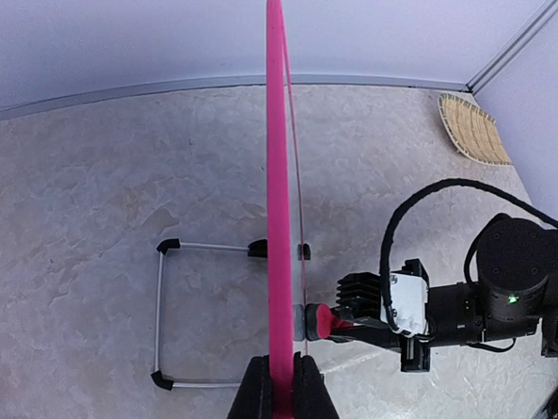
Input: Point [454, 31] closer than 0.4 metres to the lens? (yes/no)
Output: no
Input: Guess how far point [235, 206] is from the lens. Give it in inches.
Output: 15.6 inches
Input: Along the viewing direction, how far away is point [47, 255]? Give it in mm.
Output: 301 millimetres
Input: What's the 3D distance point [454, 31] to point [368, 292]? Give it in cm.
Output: 60.1 centimetres
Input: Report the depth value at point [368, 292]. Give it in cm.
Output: 22.3 centimetres
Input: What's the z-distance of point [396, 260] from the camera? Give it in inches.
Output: 17.2 inches
